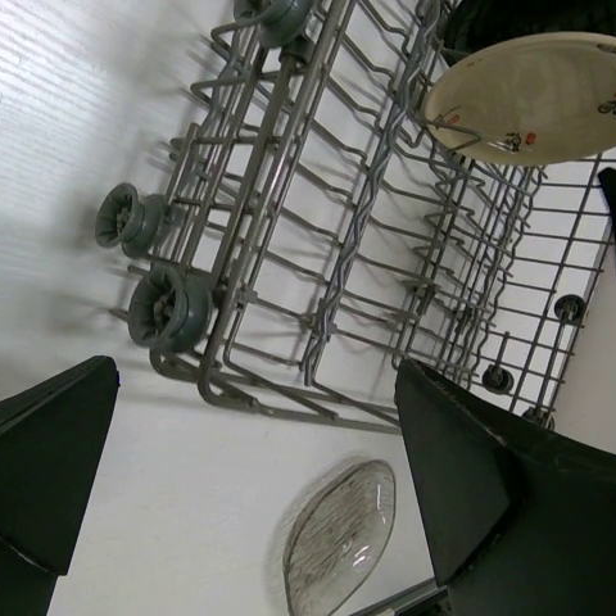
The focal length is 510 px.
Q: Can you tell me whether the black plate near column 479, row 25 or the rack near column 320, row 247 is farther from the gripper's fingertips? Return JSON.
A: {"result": "black plate"}
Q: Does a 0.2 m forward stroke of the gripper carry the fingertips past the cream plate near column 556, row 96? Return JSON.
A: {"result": false}
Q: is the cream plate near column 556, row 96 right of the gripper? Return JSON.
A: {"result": true}
